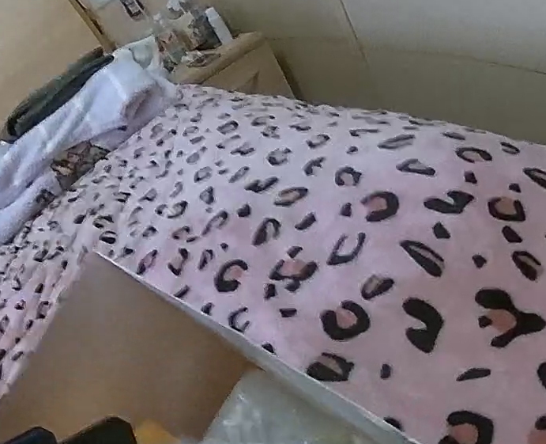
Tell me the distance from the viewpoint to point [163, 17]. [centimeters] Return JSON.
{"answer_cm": 180.8}
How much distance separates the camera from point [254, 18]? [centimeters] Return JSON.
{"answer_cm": 170.1}
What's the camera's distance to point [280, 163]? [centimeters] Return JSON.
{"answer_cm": 56.3}
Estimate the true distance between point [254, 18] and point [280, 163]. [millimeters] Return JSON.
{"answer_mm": 1338}
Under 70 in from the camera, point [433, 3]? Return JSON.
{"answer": true}
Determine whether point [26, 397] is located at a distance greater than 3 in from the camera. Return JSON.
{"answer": true}
